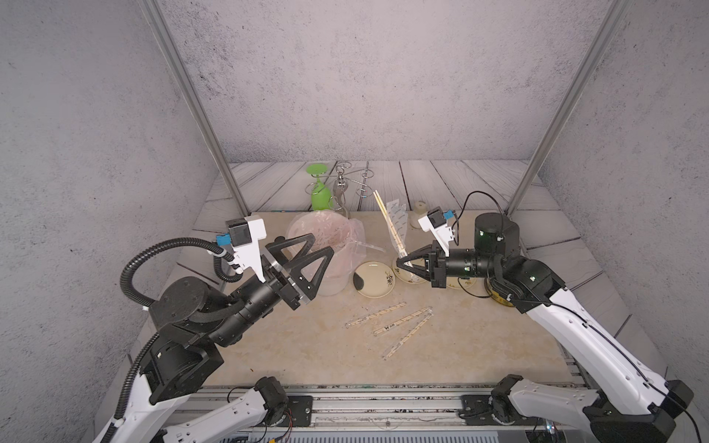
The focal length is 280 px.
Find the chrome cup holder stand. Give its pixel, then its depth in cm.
(341, 178), 92.6 cm
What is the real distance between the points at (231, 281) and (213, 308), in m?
0.065
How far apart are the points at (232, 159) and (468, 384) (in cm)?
111.4
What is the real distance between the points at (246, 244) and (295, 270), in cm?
7.5
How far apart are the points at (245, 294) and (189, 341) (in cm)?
8.5
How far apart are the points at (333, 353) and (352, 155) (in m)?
0.702
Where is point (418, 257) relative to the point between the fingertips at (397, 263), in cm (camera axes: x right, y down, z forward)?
3.9, -1.4, -3.3
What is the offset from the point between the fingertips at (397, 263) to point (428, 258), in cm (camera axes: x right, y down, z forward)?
5.6, -1.4, -4.7
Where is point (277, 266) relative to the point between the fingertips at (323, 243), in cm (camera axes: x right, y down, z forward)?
-6.0, 3.1, -4.7
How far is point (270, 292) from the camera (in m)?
0.402
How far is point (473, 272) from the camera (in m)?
0.536
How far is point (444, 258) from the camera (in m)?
0.511
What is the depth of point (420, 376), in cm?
81.2
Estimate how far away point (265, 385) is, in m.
0.661
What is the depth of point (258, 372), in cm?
81.6
